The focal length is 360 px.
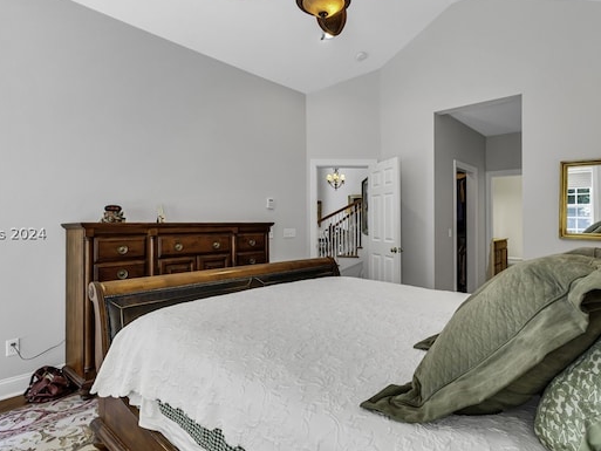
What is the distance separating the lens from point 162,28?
343cm

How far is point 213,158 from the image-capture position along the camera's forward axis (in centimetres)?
391

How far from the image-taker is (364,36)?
3921 millimetres

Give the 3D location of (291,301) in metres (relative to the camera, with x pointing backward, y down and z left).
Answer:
(-1.80, 0.39, 0.04)

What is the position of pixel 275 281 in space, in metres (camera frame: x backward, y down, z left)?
(-2.41, 0.38, 0.16)

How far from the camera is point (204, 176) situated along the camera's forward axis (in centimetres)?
383

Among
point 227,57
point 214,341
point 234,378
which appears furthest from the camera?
point 227,57

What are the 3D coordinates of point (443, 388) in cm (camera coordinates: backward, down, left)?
(-77, 37, -32)

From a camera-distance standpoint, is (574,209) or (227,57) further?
(227,57)

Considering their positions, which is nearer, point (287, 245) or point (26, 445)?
point (26, 445)

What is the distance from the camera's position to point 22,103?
109 inches

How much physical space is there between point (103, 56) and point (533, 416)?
12.3ft

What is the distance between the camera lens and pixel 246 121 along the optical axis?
4222 millimetres

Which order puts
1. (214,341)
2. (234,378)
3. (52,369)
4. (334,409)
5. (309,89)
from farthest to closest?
(309,89), (52,369), (214,341), (234,378), (334,409)

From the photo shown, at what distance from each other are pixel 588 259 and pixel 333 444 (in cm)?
76

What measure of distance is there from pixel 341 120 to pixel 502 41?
1.93 m

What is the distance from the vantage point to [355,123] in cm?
460

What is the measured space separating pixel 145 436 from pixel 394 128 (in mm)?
4071

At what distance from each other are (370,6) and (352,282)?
2791mm

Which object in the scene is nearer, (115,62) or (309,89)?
(115,62)

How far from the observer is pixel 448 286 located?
4412 millimetres

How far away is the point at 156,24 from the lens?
336 centimetres

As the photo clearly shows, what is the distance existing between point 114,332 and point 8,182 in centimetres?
178
